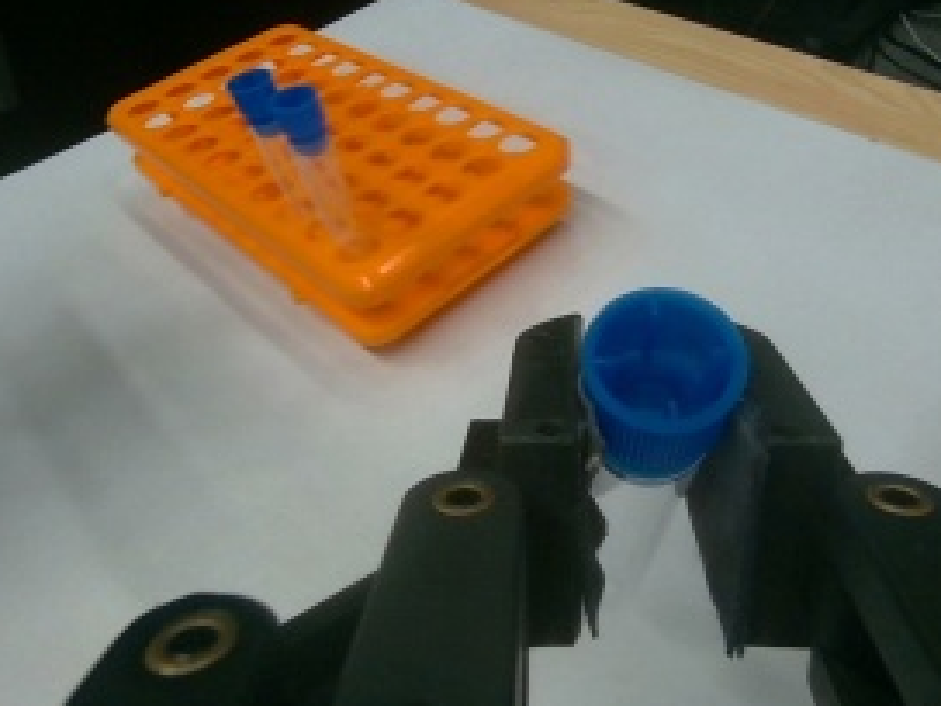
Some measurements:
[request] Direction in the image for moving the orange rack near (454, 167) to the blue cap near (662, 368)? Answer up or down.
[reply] down
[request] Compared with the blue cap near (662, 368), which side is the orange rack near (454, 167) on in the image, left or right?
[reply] left
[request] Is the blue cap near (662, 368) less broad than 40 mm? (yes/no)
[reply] yes
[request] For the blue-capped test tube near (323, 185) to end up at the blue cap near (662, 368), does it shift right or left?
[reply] right
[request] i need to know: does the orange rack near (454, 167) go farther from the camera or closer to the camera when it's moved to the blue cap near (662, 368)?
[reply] closer
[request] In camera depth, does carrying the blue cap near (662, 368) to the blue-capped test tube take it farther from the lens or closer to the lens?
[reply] farther
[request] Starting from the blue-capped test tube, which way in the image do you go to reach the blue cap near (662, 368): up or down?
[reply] down
